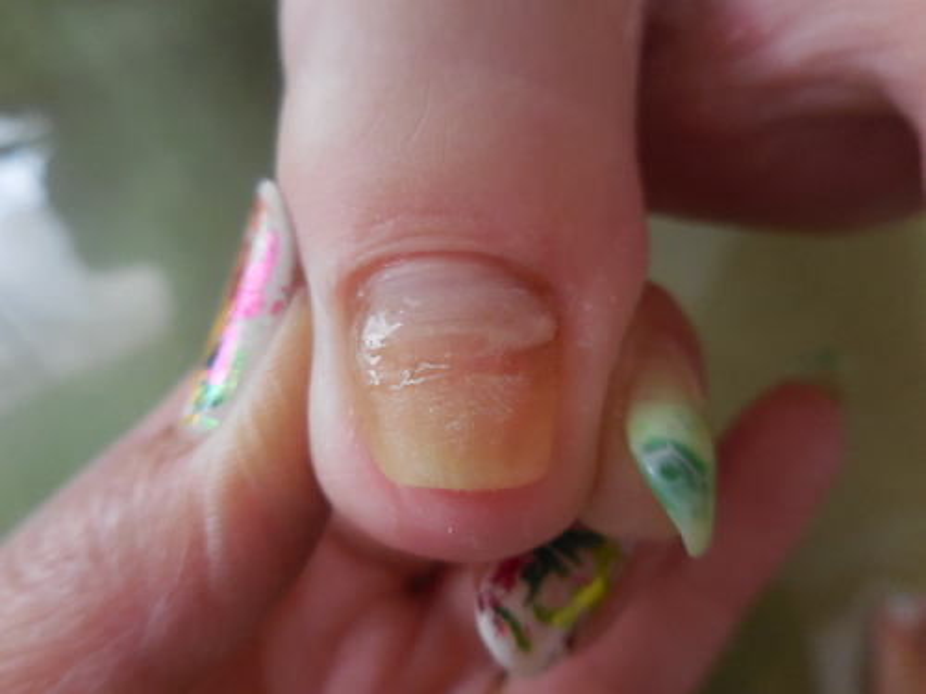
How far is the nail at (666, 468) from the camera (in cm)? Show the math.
Edges: (648, 358), (699, 556)
True size ≈ 2.1 cm
Apparent size = sqrt((699 - 648)^2 + (556 - 358)^2) = 204 px
Focal length ≈ 670 px
Depth = focal length * true size / apparent size = 670 * 2.1 / 204 = 6.9 cm
